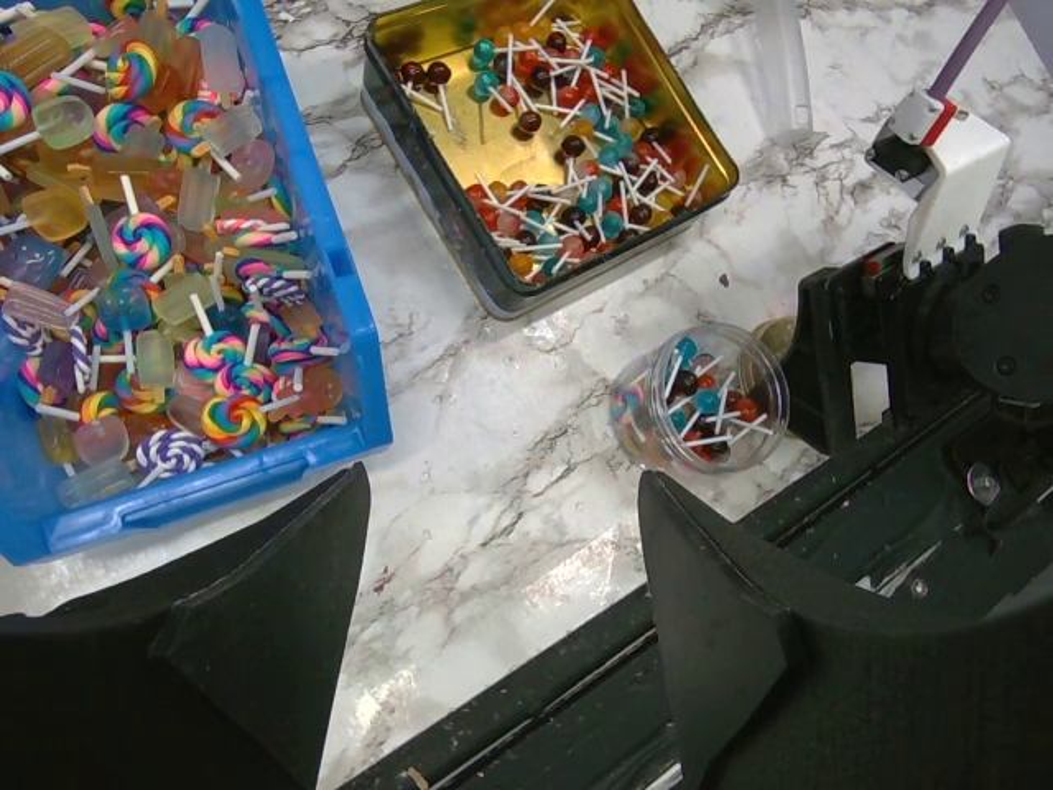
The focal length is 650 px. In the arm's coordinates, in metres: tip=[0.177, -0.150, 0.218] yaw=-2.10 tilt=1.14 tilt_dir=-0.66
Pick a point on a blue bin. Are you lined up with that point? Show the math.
Blue bin: pixel (38, 527)
Going straight down, the gripper lands at: (406, 530)
Gap right in the picture ≈ -0.148 m
Gap up in the picture ≈ -0.005 m
Picture right, in the arm's axes = (cos(yaw), sin(yaw)) = (cos(-2.10), sin(-2.10)) = (-0.505, -0.863)
Picture up, in the arm's axes = (-sin(yaw), cos(yaw)) = (0.863, -0.505)
Move = gap right · picture right + gap up · picture up = -0.148 · (-0.505, -0.863) + (-0.005) · (0.863, -0.505) = (0.070, 0.130) m
Target = tip + move = (0.177, -0.150) + (0.070, 0.130) = (0.247, -0.020) m
Distance to move = √(0.070² + 0.130²) = 0.148 m
Lined up (within 0.02 m)? 0.148 ≥ 0.02, so no
